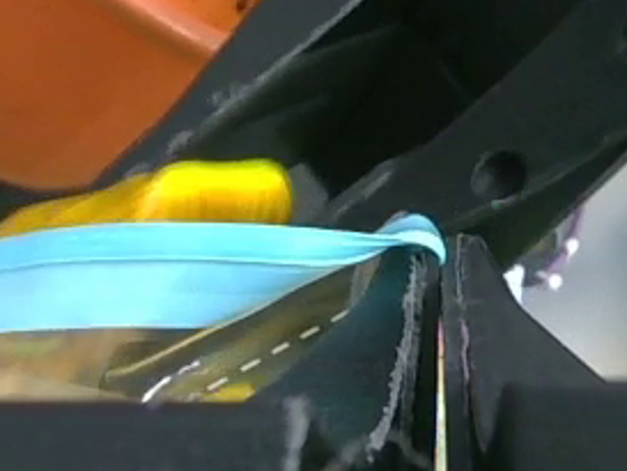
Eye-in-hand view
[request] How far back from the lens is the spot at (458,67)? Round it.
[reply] approximately 0.18 meters
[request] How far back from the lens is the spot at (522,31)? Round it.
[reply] approximately 0.17 meters
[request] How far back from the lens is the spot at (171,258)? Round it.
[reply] approximately 0.13 meters
